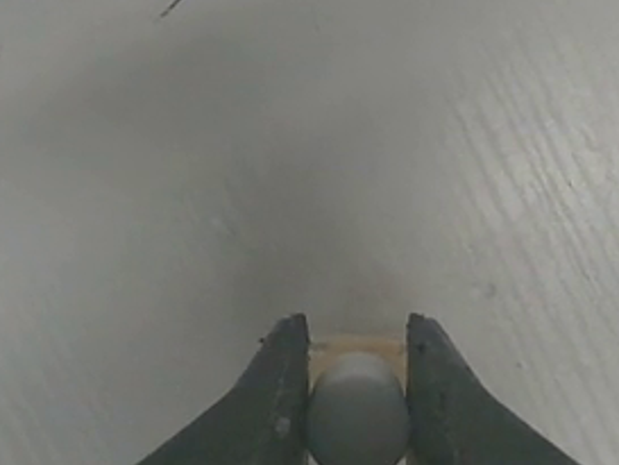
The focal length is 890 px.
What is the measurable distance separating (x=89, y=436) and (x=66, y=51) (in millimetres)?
85

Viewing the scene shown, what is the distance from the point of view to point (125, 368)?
199mm

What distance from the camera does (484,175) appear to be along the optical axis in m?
0.188

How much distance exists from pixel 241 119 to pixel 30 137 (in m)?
0.047

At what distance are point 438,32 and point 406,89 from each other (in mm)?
14

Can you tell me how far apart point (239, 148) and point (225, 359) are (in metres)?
0.046

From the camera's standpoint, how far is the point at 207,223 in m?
0.195

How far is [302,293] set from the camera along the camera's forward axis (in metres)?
0.194

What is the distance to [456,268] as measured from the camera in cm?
19.0

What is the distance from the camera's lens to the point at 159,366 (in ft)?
0.650

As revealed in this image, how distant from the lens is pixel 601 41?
7.23 inches

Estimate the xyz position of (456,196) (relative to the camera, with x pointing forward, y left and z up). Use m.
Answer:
(0.189, -0.032, 0.008)

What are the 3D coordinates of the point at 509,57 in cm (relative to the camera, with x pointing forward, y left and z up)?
(18.6, -4.3, 3.7)

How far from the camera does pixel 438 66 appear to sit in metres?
0.188

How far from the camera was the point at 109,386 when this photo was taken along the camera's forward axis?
19.9 centimetres

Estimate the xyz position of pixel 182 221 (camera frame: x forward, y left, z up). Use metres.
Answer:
(0.195, 0.027, 0.002)

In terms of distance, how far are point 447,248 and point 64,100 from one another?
0.293 ft

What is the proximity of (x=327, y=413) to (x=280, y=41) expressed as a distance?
0.094 m
